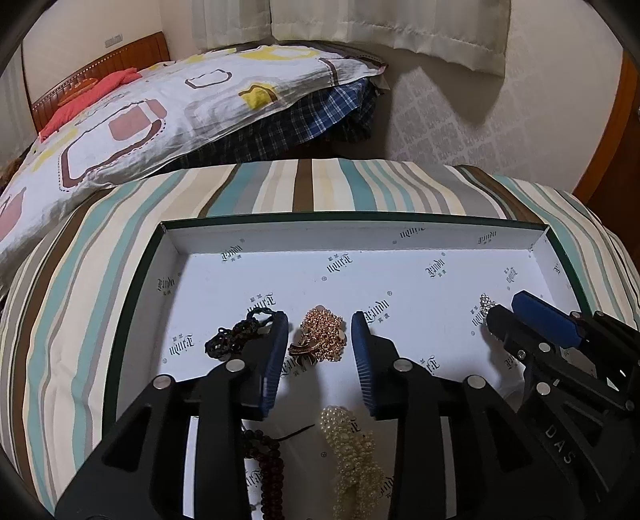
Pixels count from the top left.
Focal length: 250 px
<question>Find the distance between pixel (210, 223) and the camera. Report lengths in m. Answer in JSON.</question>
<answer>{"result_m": 0.15}</answer>
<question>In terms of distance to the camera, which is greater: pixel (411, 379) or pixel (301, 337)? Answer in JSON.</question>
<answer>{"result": "pixel (301, 337)"}</answer>
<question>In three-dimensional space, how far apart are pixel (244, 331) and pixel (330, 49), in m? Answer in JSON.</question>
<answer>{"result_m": 0.89}</answer>
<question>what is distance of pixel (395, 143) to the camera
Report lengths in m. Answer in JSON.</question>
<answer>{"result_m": 0.81}</answer>
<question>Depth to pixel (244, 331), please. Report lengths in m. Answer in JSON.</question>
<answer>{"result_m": 0.12}</answer>
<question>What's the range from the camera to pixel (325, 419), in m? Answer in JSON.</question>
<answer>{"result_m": 0.10}</answer>
